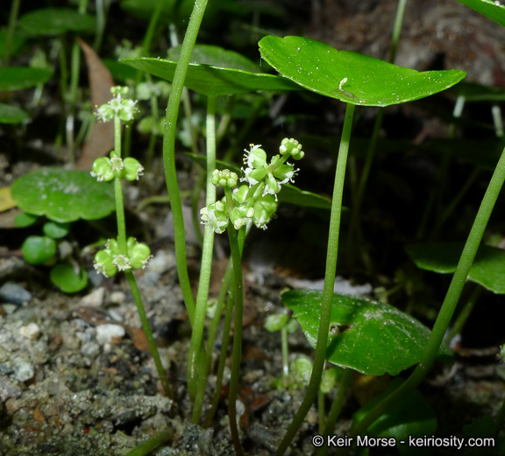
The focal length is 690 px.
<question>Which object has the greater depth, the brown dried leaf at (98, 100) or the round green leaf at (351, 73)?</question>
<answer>Of the pair the brown dried leaf at (98, 100) and the round green leaf at (351, 73), the one farther out is the brown dried leaf.</answer>
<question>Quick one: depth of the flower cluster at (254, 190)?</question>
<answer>The distance between the lens and the flower cluster at (254, 190) is 7.4 cm.</answer>
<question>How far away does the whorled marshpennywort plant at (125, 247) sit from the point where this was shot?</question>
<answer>The distance between the camera and the whorled marshpennywort plant at (125, 247) comes out to 8.5 cm.</answer>
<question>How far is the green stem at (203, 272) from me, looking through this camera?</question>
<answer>Along the camera's viewing axis, the green stem at (203, 272) is 8.4 cm out.</answer>
